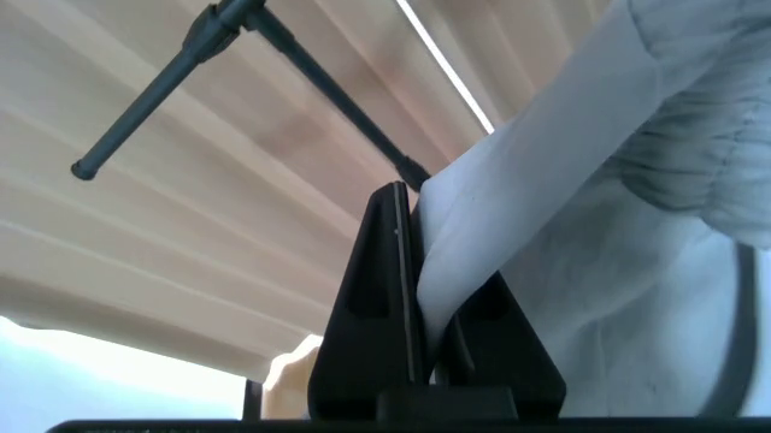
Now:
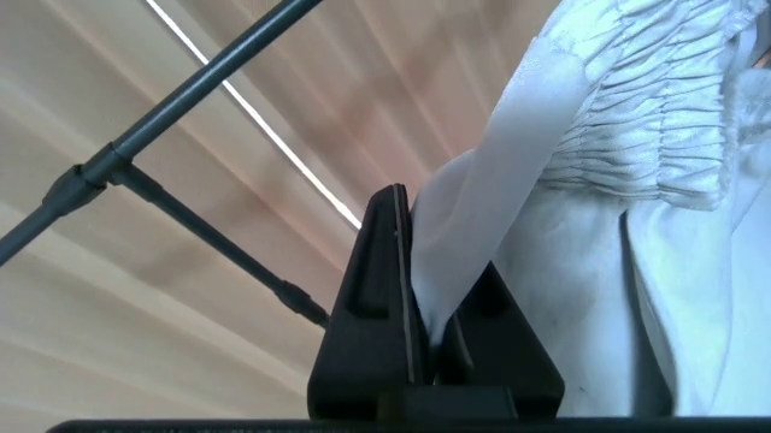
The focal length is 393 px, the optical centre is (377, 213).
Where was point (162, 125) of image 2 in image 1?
out of view
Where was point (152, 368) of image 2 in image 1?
[266, 232]
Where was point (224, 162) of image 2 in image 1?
[342, 27]
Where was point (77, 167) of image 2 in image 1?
[212, 7]
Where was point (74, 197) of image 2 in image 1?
[212, 41]
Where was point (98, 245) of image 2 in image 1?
[222, 109]
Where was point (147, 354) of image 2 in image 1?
[263, 218]
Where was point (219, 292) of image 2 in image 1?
[328, 168]
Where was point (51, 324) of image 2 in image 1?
[186, 180]
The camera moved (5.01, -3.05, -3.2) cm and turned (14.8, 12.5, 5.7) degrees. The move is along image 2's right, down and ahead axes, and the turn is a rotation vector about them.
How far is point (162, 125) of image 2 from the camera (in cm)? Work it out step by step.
Same point in image 1: out of view, so can't triangulate
Estimated depth ≈ 38.6 cm
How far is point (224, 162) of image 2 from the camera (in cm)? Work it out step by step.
Same point in image 1: (342, 27)
Lens distortion: small
With the camera's turn undone = (342, 27) rotated by (-14.8, -12.5, -5.7) degrees = (246, 143)
Parallax in x = 246 - 224 = 22 px
Pixels from centre = 246 - 377 = -131 px
Depth = (focal length × move right - pixels from centre × move ahead) / parallax = (393 × 5.01 - (-131) × (-3.2)) / 22 = (1968.93 - 419.2) / 22 = 1549.73 / 22 = 70.4 cm
